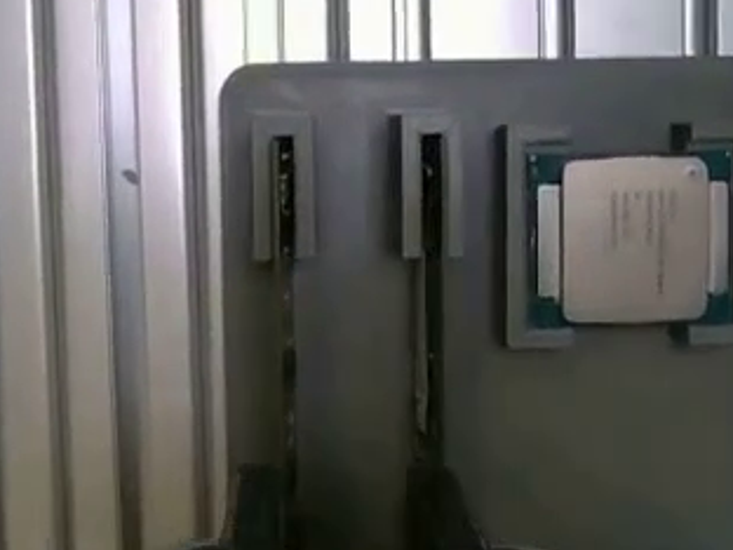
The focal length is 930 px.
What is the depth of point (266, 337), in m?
0.251
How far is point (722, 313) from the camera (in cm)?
23.8
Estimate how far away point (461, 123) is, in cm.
24.6
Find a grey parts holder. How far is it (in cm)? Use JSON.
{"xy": [628, 447], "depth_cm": 25.0}
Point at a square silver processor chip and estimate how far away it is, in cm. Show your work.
Position in the image: (633, 210)
Edge pixels: (635, 158), (635, 323)
Size in the image = 323 - 158 = 165 px
Actual size ≈ 4.2 cm
Depth = focal length × actual size / size in the image = 930 × 4.2 / 165 = 23.7 cm
